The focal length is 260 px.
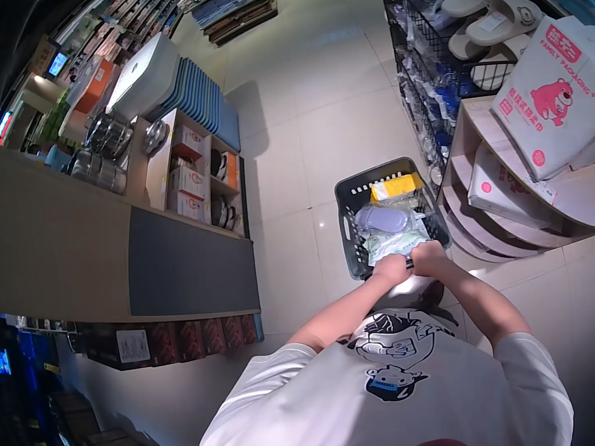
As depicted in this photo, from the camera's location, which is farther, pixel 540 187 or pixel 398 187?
pixel 398 187

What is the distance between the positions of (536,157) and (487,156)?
11.15 inches

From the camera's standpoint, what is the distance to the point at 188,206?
1400mm

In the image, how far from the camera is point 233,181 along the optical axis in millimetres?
1849

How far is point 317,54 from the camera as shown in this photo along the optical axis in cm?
204.7

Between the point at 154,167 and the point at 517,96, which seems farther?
the point at 154,167

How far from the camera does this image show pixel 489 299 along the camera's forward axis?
1.170 feet

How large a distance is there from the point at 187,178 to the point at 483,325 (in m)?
1.55

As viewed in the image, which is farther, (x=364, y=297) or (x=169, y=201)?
(x=169, y=201)

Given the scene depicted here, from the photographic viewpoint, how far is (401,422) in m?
0.18

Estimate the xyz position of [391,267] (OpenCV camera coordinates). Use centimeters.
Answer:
(22.4, 10.7, 58.0)

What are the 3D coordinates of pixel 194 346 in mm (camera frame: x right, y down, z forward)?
(-531, 618, 1119)

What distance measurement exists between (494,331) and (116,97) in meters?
2.17

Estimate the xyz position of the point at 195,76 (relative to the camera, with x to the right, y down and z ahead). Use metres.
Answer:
(-0.813, -1.120, 1.642)

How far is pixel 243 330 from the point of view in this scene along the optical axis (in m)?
1.49

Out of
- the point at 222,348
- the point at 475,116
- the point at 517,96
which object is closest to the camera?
the point at 517,96

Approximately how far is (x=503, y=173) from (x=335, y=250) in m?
1.15

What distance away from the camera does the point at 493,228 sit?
2.777 ft

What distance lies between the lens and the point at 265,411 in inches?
8.64

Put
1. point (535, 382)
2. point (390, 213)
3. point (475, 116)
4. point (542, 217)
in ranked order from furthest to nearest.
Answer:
1. point (390, 213)
2. point (542, 217)
3. point (475, 116)
4. point (535, 382)

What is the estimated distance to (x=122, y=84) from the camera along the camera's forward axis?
4.383 feet

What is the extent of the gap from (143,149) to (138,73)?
51.2 cm

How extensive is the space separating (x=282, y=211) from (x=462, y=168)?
128.3 cm
